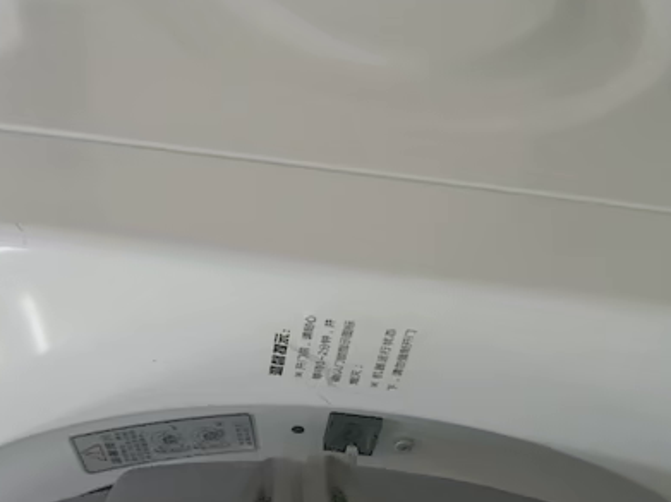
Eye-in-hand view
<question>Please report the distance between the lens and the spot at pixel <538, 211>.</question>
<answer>~269 millimeters</answer>
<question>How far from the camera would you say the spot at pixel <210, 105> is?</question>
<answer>~282 millimeters</answer>
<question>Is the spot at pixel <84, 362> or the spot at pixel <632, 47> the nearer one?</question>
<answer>the spot at pixel <84, 362></answer>
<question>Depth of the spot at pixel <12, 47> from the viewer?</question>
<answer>~285 millimeters</answer>
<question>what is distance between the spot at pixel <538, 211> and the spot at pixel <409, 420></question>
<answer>~82 millimeters</answer>
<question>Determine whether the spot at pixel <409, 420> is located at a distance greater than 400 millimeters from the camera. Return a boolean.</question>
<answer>false</answer>
